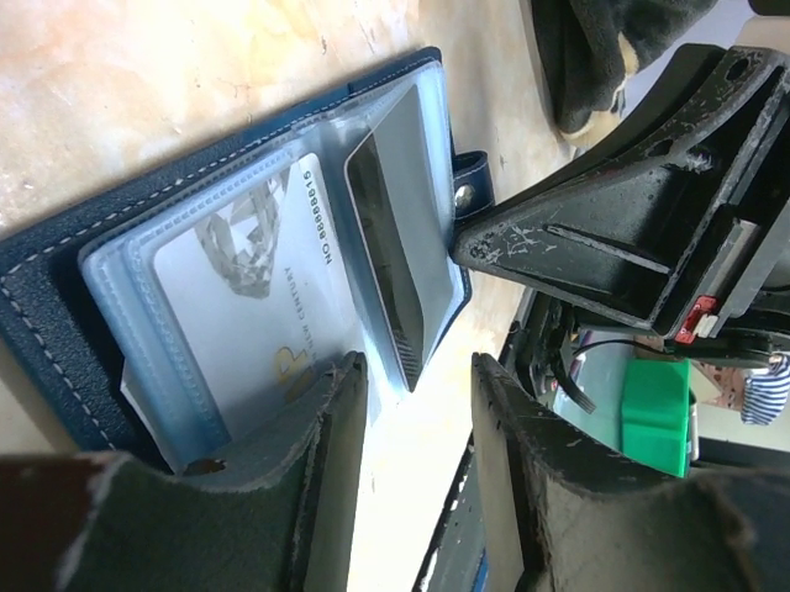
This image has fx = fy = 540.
> sideways move needed to align with the thin card at column 252, row 278? Give it in centimeters. Tell me briefly.
3.4 cm left.
> Looking at the image, how far left or right of the fingertips is the card holder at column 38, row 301? Give it in centimeters. Tell me briefly.
My estimate is 5.8 cm left.
